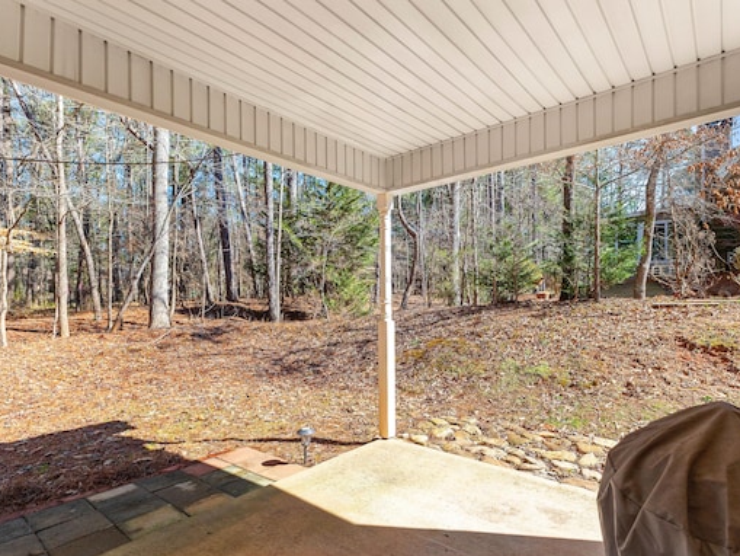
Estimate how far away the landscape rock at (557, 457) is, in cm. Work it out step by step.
Endpoints: (542, 453), (577, 457)
Real size ~ 30.4 cm
Size in the image = sqrt((577 - 542)**2 + (457 - 453)**2) = 35 px
Focal length ~ 430 px
Distance = focal length * real size / size in the image = 430 * 30.4 / 35 = 373.5 cm
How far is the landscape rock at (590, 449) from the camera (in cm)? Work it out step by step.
Endpoints: (575, 447), (603, 450)
Real size ~ 25.0 cm
Size in the image = sqrt((603 - 575)**2 + (450 - 447)**2) = 28 px
Distance = focal length * real size / size in the image = 430 * 25.0 / 28 = 383.9 cm
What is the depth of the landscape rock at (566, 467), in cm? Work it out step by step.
Endpoints: (551, 463), (579, 469)
Real size ~ 23.5 cm
Size in the image = sqrt((579 - 551)**2 + (469 - 463)**2) = 29 px
Distance = focal length * real size / size in the image = 430 * 23.5 / 29 = 348.4 cm
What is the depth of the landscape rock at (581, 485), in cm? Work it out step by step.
Endpoints: (560, 481), (597, 489)
Real size ~ 28.2 cm
Size in the image = sqrt((597 - 560)**2 + (489 - 481)**2) = 38 px
Distance = focal length * real size / size in the image = 430 * 28.2 / 38 = 319.1 cm
